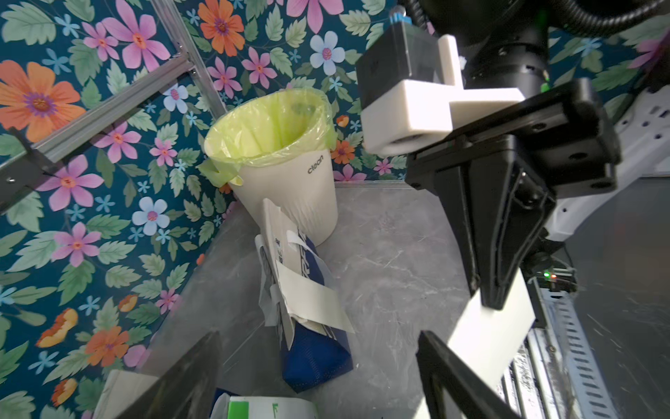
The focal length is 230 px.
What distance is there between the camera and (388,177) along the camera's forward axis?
792 mm

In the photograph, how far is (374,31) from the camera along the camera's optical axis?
518 mm

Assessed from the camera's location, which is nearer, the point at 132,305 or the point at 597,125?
the point at 597,125

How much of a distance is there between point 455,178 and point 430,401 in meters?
0.112

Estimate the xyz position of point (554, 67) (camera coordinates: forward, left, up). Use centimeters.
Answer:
(49.9, -49.3, 28.6)

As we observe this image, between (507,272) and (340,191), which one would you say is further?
(340,191)

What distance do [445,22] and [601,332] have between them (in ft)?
1.819

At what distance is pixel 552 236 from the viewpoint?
358mm

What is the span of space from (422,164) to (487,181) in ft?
0.153

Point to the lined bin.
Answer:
(289, 192)

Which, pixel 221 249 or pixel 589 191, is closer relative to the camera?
pixel 589 191

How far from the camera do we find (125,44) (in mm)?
507

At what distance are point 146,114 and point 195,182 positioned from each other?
192 mm

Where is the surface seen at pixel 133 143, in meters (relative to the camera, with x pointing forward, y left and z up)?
(0.528, 0.427, 0.143)

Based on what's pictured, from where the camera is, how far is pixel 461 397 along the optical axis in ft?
0.225

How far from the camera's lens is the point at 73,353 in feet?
1.445

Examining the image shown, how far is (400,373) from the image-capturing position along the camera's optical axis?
42.0cm

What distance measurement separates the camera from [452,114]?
12.7 centimetres
